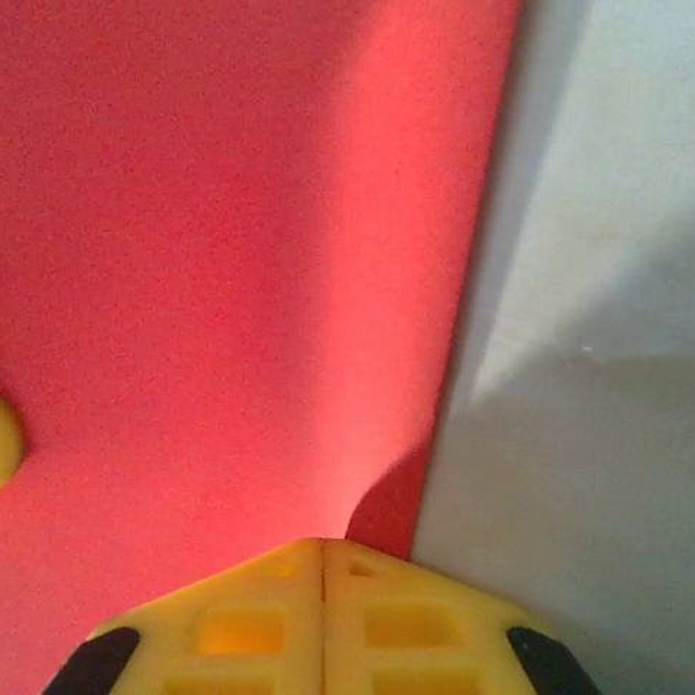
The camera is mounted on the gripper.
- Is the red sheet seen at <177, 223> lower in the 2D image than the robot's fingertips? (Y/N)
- N
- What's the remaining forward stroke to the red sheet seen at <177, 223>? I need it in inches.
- ~0.7 inches
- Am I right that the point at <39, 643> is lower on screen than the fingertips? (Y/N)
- Y
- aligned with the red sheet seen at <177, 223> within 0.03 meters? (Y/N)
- N
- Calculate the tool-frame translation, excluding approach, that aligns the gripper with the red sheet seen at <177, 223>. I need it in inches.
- left 0.9 inches; up 2.1 inches
